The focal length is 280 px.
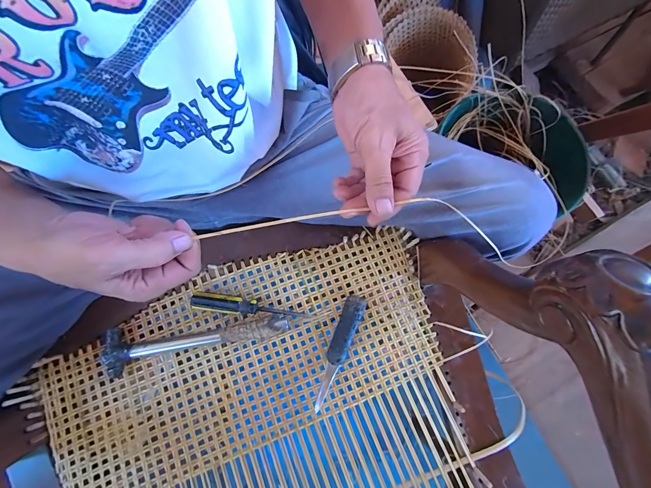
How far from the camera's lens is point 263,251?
0.42m

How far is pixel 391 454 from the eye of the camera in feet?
1.17

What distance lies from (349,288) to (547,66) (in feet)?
4.02

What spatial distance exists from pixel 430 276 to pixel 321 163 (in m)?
0.21

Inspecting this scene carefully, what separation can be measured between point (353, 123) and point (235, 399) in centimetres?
35.6

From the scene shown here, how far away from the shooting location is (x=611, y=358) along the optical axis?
15.7cm

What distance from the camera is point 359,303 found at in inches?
15.12

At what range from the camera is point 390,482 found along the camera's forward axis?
0.35 m

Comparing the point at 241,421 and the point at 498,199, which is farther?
the point at 241,421

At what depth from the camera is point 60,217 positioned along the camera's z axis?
245 mm

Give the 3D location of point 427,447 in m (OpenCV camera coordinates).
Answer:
(0.128, 0.256, 0.359)

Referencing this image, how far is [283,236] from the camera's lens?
42.2cm

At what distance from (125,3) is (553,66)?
1.38 m

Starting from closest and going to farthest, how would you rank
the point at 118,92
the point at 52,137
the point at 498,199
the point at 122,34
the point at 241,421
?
1. the point at 122,34
2. the point at 118,92
3. the point at 52,137
4. the point at 498,199
5. the point at 241,421

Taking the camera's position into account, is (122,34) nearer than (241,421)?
Yes

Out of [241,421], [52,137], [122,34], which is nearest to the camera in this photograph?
[122,34]

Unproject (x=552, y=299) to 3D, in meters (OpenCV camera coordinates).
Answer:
(0.147, 0.036, 0.185)

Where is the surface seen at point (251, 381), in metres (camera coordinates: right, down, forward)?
(-0.096, 0.180, 0.372)

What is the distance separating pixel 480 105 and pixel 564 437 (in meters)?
0.88

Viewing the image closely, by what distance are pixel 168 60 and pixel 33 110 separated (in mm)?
120

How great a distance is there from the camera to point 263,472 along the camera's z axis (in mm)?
347

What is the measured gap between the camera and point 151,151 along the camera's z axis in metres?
0.28

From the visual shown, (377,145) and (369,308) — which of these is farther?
(369,308)
